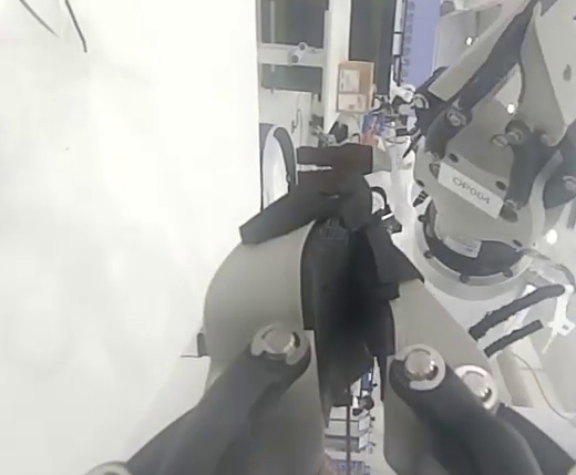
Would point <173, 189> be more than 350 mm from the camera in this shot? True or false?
true
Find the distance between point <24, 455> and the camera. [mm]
approx. 288 mm
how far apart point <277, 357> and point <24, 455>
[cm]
approx. 25.6 cm
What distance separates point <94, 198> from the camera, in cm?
approx. 33.6 cm
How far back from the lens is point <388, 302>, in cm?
approx. 10.5 cm
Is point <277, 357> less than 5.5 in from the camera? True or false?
true
